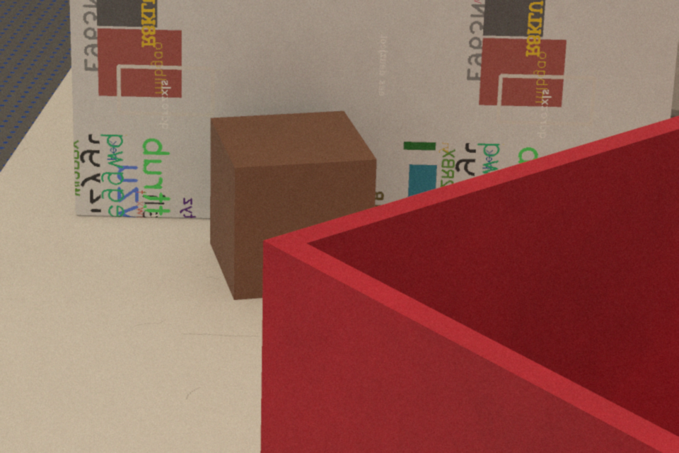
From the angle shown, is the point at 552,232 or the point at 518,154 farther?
the point at 518,154

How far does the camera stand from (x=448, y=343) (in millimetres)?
309

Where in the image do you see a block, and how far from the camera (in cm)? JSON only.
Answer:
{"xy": [281, 184], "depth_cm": 58.7}

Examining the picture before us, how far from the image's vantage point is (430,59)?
63.2 centimetres

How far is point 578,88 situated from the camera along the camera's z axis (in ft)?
2.089

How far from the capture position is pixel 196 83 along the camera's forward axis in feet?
2.084

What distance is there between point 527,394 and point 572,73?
34.9 centimetres

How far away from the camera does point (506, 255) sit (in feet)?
1.239

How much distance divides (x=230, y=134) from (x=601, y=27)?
12.5 centimetres

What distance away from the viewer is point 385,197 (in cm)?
65.1

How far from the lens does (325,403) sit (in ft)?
1.113

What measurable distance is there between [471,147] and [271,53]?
0.239 feet

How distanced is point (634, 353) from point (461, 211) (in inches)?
2.76

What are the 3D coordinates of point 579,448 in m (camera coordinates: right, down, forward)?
(0.036, 0.033, 0.291)

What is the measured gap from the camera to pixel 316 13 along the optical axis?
2.055 ft

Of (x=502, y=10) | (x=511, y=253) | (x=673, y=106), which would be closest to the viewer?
(x=511, y=253)

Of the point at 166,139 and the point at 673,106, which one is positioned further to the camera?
the point at 673,106

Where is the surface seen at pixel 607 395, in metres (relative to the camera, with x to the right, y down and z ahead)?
(0.056, 0.035, 0.414)
